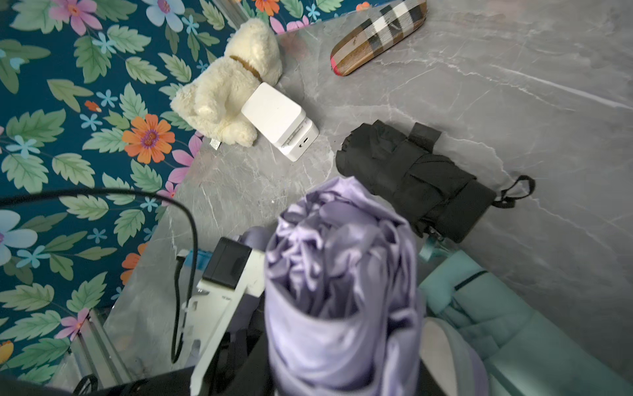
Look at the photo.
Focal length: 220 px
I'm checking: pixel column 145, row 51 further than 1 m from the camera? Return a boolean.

False

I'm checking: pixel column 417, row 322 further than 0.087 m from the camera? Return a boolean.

False

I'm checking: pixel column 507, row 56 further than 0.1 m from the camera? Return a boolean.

True

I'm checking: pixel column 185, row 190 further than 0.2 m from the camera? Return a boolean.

True

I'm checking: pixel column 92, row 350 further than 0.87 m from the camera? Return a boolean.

False

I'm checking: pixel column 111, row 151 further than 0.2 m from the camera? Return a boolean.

True

